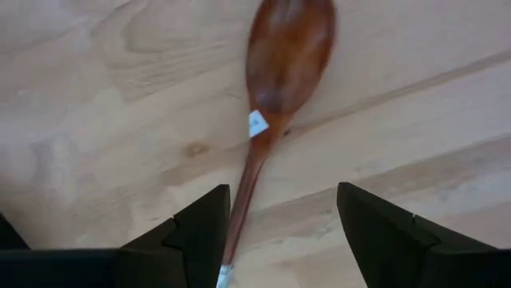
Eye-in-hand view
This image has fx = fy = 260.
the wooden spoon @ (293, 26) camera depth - 12.6cm
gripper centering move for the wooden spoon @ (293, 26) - 0.7cm right / 6.7cm up
